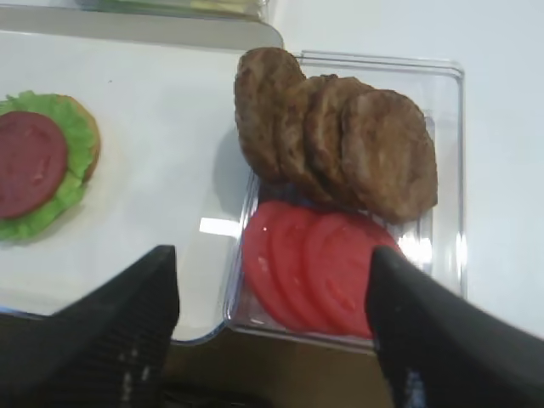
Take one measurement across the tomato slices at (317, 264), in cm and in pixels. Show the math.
Actual size ≈ 7.6 cm
Endpoints: (306, 332), (327, 212)
Size in pixels = √((327 - 306)² + (332 - 212)²) = 122 px
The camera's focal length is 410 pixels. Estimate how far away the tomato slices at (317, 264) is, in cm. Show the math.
Distance from the camera = focal length × actual size / size in pixels = 410 × 7.6 / 122 = 25.5 cm
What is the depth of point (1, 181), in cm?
30.1
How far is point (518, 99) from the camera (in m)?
0.326
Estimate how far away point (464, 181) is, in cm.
30.3
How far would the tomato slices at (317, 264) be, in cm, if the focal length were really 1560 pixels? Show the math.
Distance from the camera = focal length × actual size / size in pixels = 1560 × 7.6 / 122 = 97.2 cm
